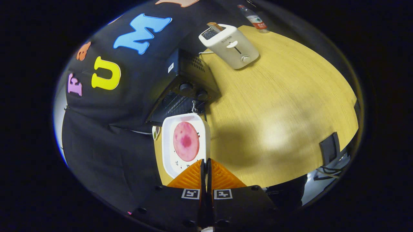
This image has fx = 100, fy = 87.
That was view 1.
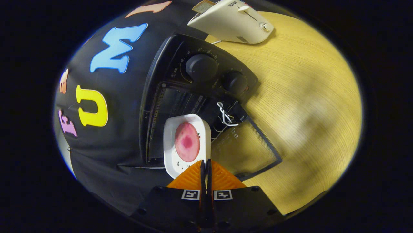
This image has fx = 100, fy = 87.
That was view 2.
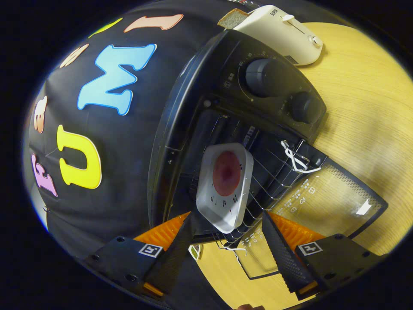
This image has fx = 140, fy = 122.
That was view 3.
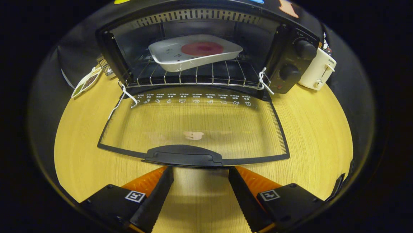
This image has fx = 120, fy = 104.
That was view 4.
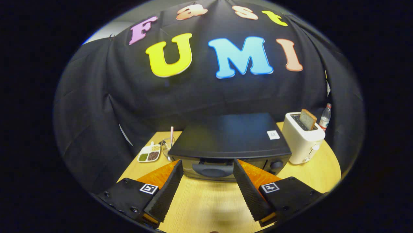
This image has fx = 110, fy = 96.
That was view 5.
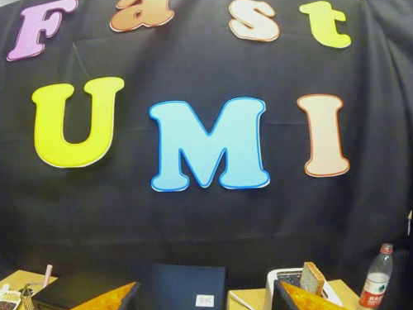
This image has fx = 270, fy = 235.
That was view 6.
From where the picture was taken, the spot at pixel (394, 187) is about 79.8 cm away.
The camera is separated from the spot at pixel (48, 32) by 78.3 cm.
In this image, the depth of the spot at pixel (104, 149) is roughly 77.2 cm.
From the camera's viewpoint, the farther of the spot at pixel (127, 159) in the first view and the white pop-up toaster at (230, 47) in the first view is the spot at pixel (127, 159) in the first view.
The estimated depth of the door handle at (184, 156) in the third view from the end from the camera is 10.5 cm.
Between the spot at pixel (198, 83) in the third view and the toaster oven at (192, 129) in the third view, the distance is 3.8 cm.
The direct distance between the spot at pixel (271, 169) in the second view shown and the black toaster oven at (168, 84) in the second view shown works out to 23.4 cm.
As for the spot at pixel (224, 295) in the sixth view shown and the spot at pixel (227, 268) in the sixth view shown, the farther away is the spot at pixel (227, 268) in the sixth view shown.
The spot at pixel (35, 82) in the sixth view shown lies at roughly 75.8 cm from the camera.
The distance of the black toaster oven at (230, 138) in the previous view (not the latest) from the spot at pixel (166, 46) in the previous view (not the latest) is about 72.0 cm.
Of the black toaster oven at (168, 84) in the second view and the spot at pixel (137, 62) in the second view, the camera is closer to the black toaster oven at (168, 84) in the second view.
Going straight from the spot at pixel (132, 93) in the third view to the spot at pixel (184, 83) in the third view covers 50.8 cm.
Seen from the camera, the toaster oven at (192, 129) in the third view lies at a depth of 9.9 cm.
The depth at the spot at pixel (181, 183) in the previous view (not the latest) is 30.0 cm.
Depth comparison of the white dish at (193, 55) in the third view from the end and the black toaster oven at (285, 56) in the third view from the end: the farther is the white dish.
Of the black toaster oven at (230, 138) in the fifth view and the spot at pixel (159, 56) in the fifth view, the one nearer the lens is the black toaster oven at (230, 138) in the fifth view.
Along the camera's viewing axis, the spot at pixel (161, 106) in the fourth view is 18.9 cm out.
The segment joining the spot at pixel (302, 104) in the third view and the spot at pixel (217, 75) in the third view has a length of 8.7 cm.
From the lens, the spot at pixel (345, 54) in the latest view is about 91.2 cm away.
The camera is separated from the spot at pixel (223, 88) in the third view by 8.8 cm.
